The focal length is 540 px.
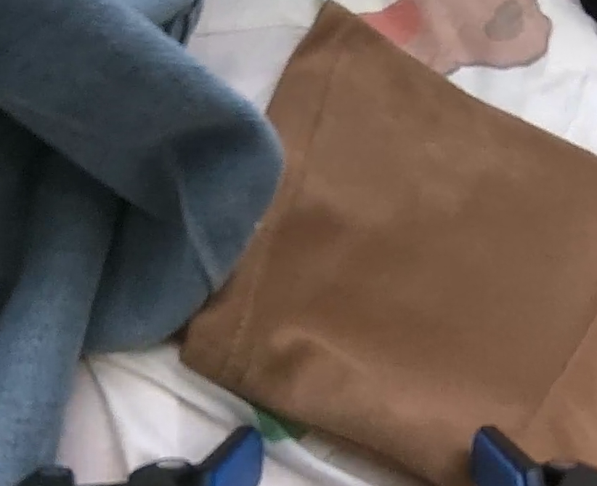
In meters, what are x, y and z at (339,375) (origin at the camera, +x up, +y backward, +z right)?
(-0.038, -0.151, 0.012)

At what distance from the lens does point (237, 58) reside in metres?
0.215

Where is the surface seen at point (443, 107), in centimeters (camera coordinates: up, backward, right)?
(6.4, -23.8, 6.6)

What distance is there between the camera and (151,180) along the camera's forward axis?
11.9 centimetres

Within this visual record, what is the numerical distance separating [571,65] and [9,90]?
0.301 metres

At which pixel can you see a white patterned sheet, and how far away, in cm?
(516, 38), 27.7 cm

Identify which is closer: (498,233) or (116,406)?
(116,406)

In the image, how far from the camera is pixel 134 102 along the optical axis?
95 millimetres

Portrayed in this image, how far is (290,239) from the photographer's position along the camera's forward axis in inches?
6.47

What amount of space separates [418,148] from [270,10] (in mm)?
101

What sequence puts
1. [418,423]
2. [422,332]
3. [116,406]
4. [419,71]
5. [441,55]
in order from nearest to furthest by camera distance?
[116,406] < [418,423] < [422,332] < [419,71] < [441,55]

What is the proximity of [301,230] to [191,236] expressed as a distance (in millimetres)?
50

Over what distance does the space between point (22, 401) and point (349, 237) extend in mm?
114

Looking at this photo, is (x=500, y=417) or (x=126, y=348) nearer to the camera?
(x=126, y=348)

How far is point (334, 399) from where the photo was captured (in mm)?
147

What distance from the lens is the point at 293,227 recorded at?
16.7 centimetres

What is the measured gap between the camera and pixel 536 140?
25.0cm

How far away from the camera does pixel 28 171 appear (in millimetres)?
115
